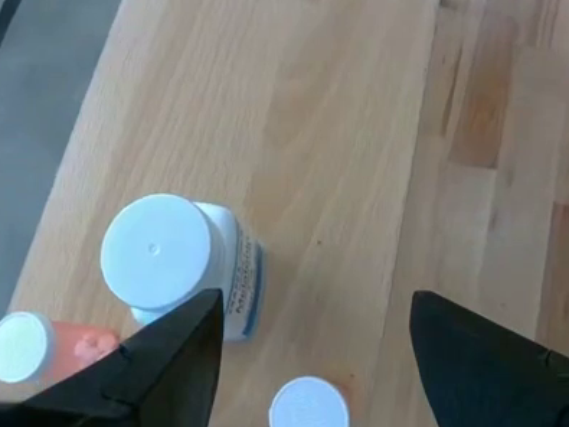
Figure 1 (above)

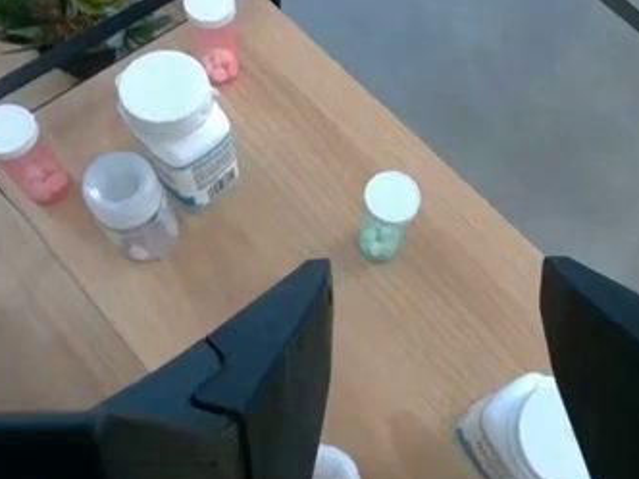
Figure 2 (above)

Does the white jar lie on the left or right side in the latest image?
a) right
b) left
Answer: b)
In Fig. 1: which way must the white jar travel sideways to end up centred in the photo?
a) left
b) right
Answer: b)
